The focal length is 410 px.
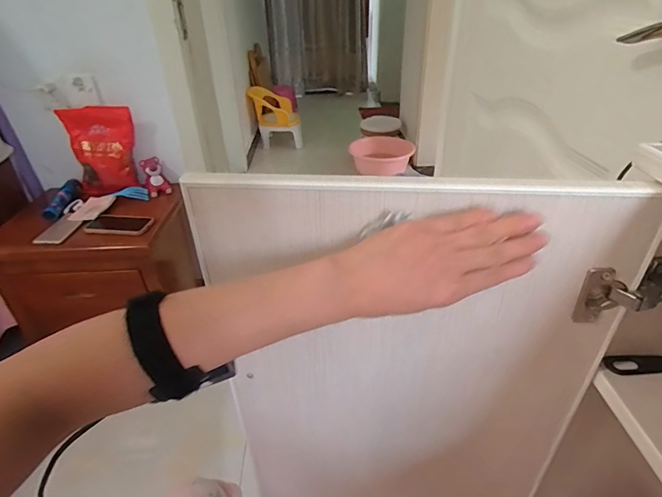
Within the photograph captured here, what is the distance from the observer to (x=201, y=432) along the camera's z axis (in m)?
1.052

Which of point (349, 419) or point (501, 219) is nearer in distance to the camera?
point (501, 219)

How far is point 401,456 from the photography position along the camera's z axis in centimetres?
55.4

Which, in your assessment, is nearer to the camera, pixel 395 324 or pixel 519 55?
pixel 395 324

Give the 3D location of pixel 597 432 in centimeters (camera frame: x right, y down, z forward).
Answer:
(37.7, 26.1, 58.5)

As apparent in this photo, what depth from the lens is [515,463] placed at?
52.1 centimetres

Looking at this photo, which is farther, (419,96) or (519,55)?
(419,96)

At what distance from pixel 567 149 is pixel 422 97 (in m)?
1.737

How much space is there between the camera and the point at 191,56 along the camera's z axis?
4.074 ft

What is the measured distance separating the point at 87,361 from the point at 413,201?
0.256 metres

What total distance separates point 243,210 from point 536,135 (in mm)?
719

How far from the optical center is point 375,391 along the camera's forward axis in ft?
1.579

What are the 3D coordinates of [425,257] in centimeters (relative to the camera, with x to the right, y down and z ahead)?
(6.8, 0.6, 29.7)

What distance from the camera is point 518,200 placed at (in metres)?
0.324

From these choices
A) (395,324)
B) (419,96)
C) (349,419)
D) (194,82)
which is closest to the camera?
(395,324)

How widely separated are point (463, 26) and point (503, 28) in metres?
0.247

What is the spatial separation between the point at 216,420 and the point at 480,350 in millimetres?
846

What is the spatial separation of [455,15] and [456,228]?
112.5cm

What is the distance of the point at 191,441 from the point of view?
104.4cm

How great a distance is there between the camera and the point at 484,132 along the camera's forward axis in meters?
1.026

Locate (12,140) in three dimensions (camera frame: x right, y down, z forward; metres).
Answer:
(-0.876, -0.296, 1.136)

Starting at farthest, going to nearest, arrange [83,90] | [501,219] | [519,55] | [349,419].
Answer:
[83,90] > [519,55] > [349,419] > [501,219]

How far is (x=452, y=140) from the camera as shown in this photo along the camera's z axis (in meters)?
1.204
